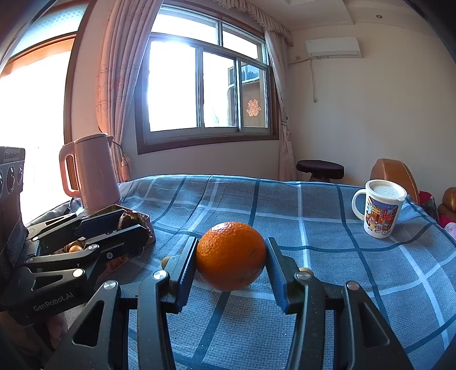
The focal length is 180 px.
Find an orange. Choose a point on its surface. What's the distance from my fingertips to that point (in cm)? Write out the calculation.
Where the fingertips would meet: pixel (231, 244), depth ≈ 12.9 cm
Orange: pixel (231, 256), depth ≈ 9.2 cm
Forward = object depth - fingertip depth = 9.2 - 12.9 = -3.7 cm
Right of the fingertips ≈ 0.0 cm
Down from the fingertips ≈ -0.4 cm
Distance = √(forward² + right² + down²) = √((-3.7)² + 0.0² + (-0.4)²) = 3.7 cm
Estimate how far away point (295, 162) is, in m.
2.456
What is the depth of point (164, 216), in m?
0.388
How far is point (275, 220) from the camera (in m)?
0.354
